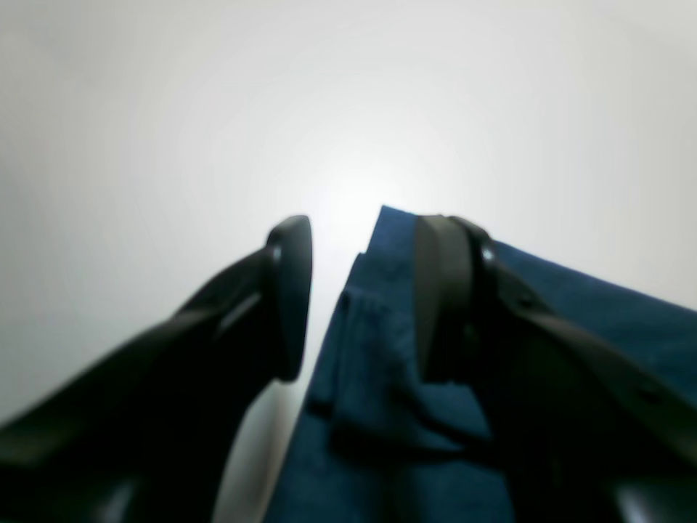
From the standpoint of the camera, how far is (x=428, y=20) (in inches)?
10.15

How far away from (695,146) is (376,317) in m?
0.236

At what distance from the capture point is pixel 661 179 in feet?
0.742

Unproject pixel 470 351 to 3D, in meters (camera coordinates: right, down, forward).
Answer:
(0.029, 0.022, 0.092)

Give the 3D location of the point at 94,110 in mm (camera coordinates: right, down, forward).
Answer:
(-133, -79, 214)

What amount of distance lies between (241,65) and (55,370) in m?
0.181

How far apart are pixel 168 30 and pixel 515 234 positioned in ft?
0.761

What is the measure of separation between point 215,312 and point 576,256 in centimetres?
19.3

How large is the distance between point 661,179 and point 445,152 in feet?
0.436

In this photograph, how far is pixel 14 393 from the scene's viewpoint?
0.159 metres

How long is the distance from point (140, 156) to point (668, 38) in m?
0.358

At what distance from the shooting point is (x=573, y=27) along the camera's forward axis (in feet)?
0.872

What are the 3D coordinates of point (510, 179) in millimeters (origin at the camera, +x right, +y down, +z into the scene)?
(92, -46, 219)

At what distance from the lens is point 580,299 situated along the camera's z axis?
195 mm

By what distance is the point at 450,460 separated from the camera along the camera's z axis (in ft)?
0.542

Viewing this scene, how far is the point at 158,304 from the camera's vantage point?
17.6cm

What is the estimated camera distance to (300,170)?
0.210 metres

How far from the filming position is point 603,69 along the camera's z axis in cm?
25.5
